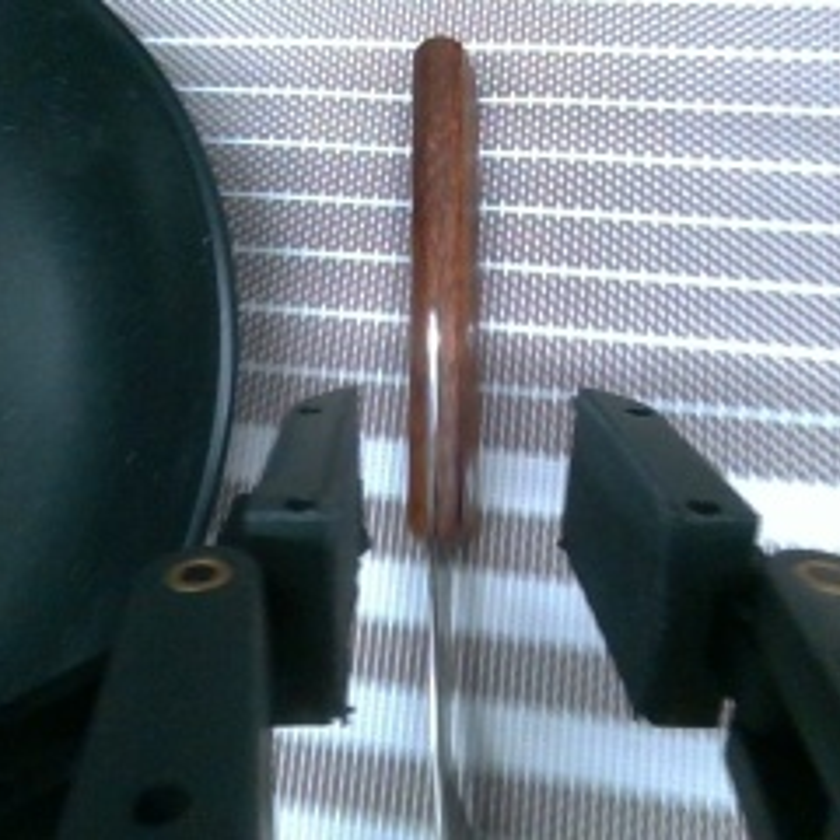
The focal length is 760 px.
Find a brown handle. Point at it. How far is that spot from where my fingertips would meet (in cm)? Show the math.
Where the fingertips would meet: at (451, 463), depth ≈ 11.2 cm
Brown handle: at (446, 127), depth ≈ 14.4 cm
Ahead = object depth - fingertip depth = 14.4 - 11.2 = 3.2 cm
Right of the fingertips ≈ 0.2 cm
Down from the fingertips ≈ -6.2 cm
Total distance = √(ahead² + right² + down²) = √(3.2² + 0.2² + (-6.2)²) = 7.0 cm
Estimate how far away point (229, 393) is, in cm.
12.4
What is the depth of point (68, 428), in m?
0.146
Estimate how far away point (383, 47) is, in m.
0.167
